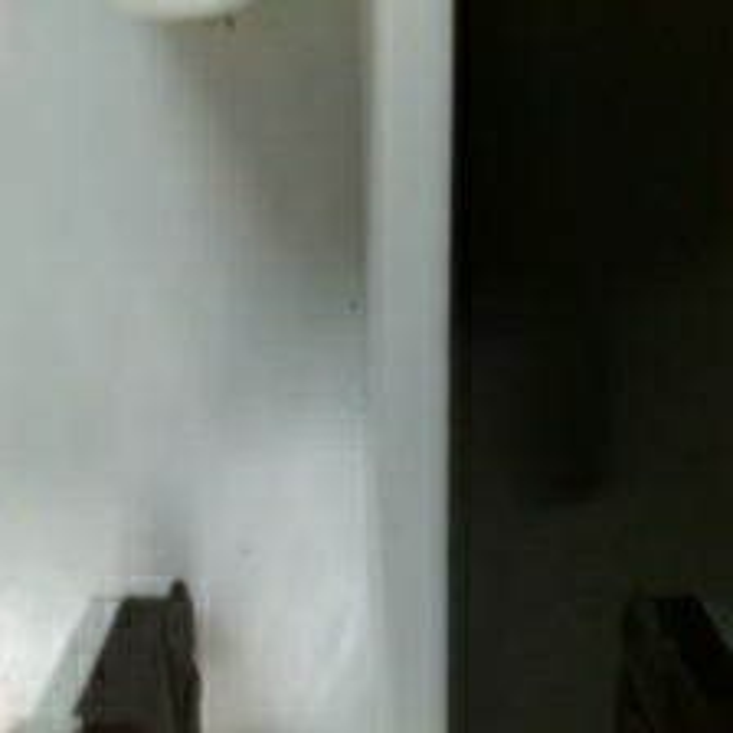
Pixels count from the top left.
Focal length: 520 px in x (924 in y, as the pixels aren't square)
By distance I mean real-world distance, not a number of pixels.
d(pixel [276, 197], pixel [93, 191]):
1.0 in.
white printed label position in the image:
No white printed label in view.
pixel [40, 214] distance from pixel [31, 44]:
0.5 in.
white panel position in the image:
[230, 361]
